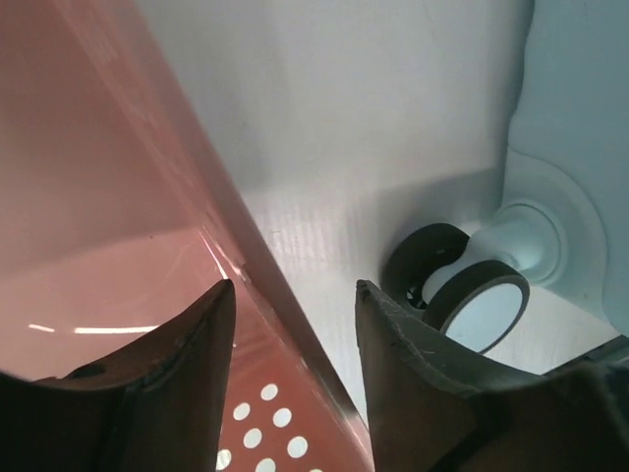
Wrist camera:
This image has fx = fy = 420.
**Question:** Tell me the distance from the viewpoint to the luggage wheel @ (470, 305). Measure in metres.
**Answer:** 0.187 m

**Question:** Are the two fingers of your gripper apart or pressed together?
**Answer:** Apart

**Question:** depth of pixel (529, 142)
Measure in metres.
**Answer:** 0.206 m

**Question:** Give the depth of pixel (100, 160) relative to the camera. Measure in metres.
**Answer:** 0.146 m

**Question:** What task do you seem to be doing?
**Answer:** Grasping the pink basket's rim

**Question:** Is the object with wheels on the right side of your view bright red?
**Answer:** No, it's light blue

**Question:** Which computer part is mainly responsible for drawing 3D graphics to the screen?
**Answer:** The graphics card (GPU)

**Question:** hey which is further back, pixel (609, 98) or the pink basket @ (28, 147)
**Answer:** pixel (609, 98)

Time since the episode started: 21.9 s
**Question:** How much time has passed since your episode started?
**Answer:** 21.9 s

